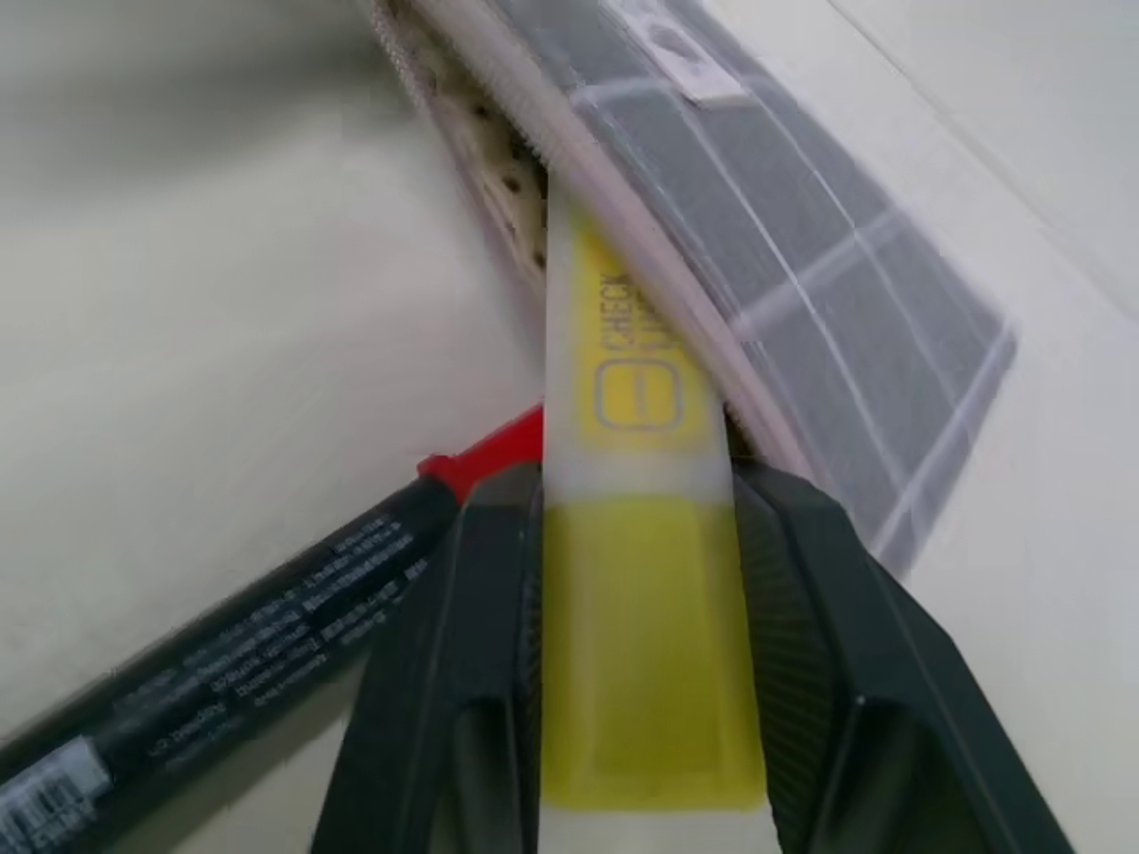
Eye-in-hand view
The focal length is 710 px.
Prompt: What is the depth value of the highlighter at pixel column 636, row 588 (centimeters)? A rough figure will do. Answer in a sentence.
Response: The estimated depth of the highlighter at pixel column 636, row 588 from the camera is 8 cm.

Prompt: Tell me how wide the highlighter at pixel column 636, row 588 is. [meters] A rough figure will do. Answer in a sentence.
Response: For the highlighter at pixel column 636, row 588, the width is 0.02 m.

